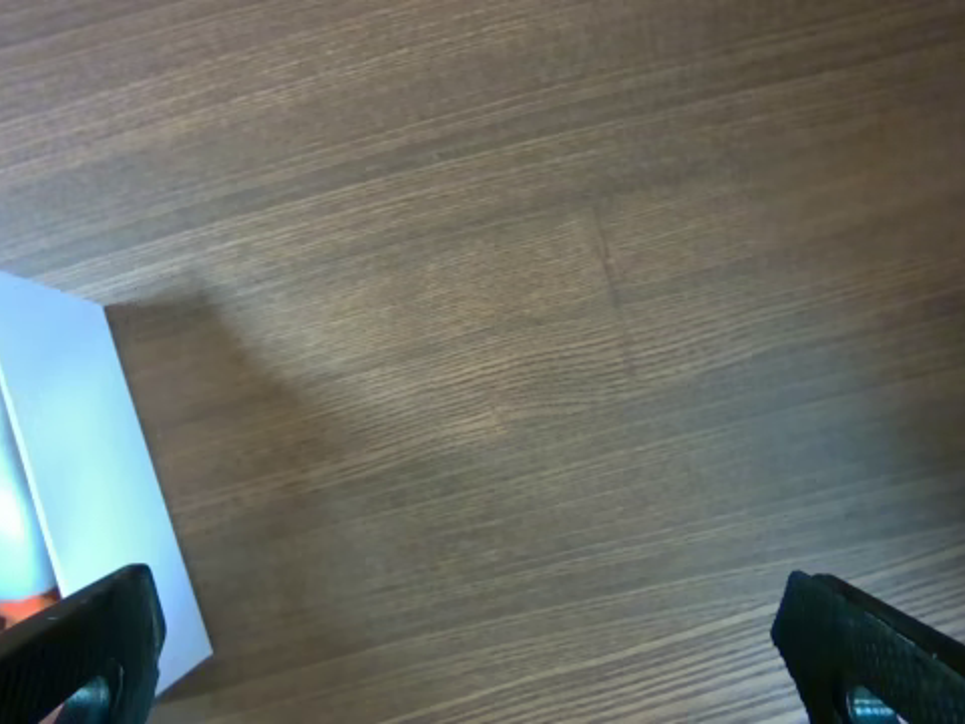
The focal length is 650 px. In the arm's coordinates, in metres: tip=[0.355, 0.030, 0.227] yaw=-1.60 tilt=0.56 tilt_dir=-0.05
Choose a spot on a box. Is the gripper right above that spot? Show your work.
Box: at (81, 445)
Where the gripper would land: (484, 493)
Offset right in the picture ~ -0.176 m
Offset up in the picture ~ 0.022 m
Picture right, in the arm's axes = (cos(yaw), sin(yaw)) = (cos(-1.60), sin(-1.60)) = (-0.029, -1.000)
Picture up, in the arm's axes = (-sin(yaw), cos(yaw)) = (1.000, -0.029)
Move = offset right * picture right + offset up * picture up = -0.176 * (-0.029, -1.000) + 0.022 * (1.000, -0.029) = (0.027, 0.175) m
Goal = tip + move = (0.355, 0.030) + (0.027, 0.175) = (0.382, 0.205) m
Distance to move = sqrt(0.027**2 + 0.175**2) = 0.177 m
Lined up (within 0.02 m)? 0.177 >= 0.02, so no
